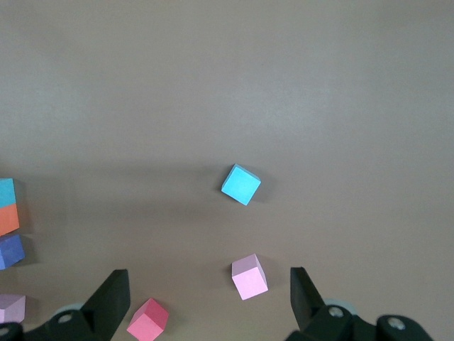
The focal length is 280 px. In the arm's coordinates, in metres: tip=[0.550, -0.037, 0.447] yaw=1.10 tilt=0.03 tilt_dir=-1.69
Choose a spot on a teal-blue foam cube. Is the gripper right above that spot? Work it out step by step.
Teal-blue foam cube: pixel (242, 184)
Going straight down, the gripper lands at: (228, 174)
Offset right in the picture ≈ 0.029 m
Offset up in the picture ≈ -0.017 m
Picture right, in the arm's axes = (cos(yaw), sin(yaw)) = (cos(1.10), sin(1.10)) = (0.454, 0.891)
Picture up, in the arm's axes = (-sin(yaw), cos(yaw)) = (-0.891, 0.454)
Move = offset right × picture right + offset up × picture up = 0.029 × (0.454, 0.891) + (-0.017) × (-0.891, 0.454) = (0.028, 0.018) m
Target = tip + move = (0.550, -0.037) + (0.028, 0.018) = (0.578, -0.019) m
Distance to move = √(0.028² + 0.018²) = 0.033 m
Lined up (within 0.02 m)? 0.033 ≥ 0.02, so no
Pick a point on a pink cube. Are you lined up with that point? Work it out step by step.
Pink cube: pixel (248, 275)
Going straight down, the gripper lands at: (228, 174)
Offset right in the picture ≈ 0.041 m
Offset up in the picture ≈ -0.211 m
Picture right, in the arm's axes = (cos(yaw), sin(yaw)) = (cos(1.10), sin(1.10)) = (0.454, 0.891)
Picture up, in the arm's axes = (-sin(yaw), cos(yaw)) = (-0.891, 0.454)
Move = offset right × picture right + offset up × picture up = 0.041 × (0.454, 0.891) + (-0.211) × (-0.891, 0.454) = (0.207, -0.059) m
Target = tip + move = (0.550, -0.037) + (0.207, -0.059) = (0.757, -0.096) m
Distance to move = √(0.207² + (-0.059)²) = 0.215 m
Lined up (within 0.02 m)? 0.215 ≥ 0.02, so no
